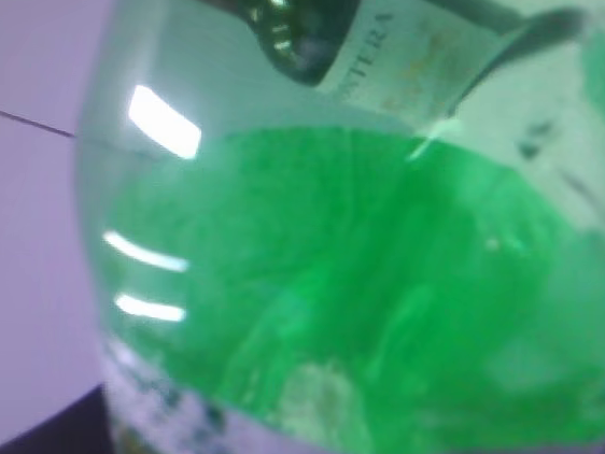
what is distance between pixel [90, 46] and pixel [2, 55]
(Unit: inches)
2.2 inches or so.
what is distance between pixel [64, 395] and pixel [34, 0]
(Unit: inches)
11.7 inches or so.
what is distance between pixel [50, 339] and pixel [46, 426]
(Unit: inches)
15.2 inches or so.
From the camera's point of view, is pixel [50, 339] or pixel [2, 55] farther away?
Pixel [50, 339] sits farther back.
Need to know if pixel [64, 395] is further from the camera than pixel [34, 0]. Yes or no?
yes
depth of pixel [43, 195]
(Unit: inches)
Close to 15.0 inches.
